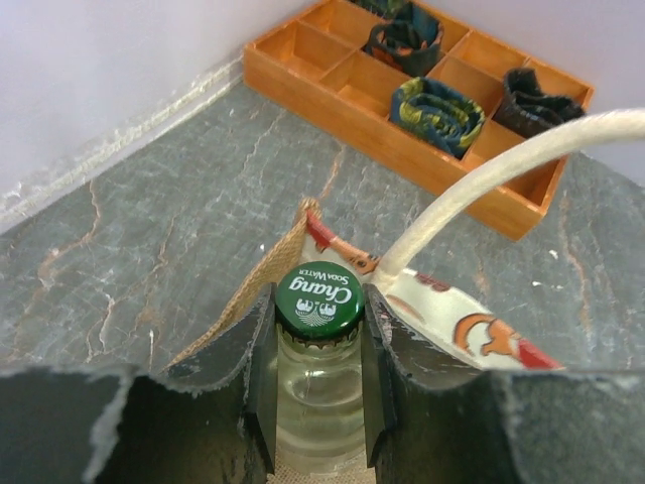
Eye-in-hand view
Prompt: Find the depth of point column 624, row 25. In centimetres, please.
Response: 44.0cm

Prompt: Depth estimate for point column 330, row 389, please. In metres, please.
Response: 0.135m

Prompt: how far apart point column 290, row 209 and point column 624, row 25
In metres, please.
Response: 0.433m

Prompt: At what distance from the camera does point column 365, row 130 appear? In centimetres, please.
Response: 40.0cm

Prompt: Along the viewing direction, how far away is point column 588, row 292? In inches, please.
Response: 14.7in

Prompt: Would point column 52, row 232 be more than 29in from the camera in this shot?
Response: nope

